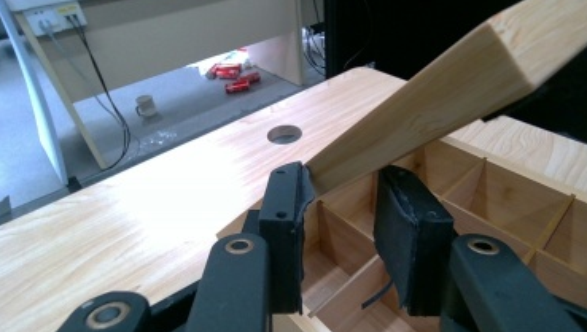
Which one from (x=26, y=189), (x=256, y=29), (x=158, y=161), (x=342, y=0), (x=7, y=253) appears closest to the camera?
(x=7, y=253)

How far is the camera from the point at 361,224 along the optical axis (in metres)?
0.337

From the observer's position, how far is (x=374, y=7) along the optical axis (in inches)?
58.24

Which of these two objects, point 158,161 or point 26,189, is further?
point 26,189

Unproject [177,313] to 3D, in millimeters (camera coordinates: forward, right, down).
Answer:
(65, -22, 28)

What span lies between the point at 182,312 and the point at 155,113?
6.844 feet

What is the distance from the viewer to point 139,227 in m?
0.374

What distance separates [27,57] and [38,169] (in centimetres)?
56.8

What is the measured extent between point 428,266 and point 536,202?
266 millimetres

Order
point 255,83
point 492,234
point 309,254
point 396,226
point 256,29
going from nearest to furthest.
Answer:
point 396,226 → point 492,234 → point 309,254 → point 256,29 → point 255,83

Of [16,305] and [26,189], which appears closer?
[16,305]

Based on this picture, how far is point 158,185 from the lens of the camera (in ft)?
1.408

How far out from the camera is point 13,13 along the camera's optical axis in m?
1.189

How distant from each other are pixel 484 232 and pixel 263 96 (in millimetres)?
1895

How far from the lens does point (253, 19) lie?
1747 millimetres

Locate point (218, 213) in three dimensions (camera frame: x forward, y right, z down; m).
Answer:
(0.379, -0.081, 0.052)

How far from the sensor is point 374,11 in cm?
149.5

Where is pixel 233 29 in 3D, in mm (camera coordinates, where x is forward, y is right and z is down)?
(1708, -292, -666)

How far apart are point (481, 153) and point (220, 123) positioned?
1651mm

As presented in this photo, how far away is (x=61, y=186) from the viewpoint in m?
1.523

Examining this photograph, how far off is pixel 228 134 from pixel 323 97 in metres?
0.170

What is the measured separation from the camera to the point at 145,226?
0.374 metres

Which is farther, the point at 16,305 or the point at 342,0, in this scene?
the point at 342,0
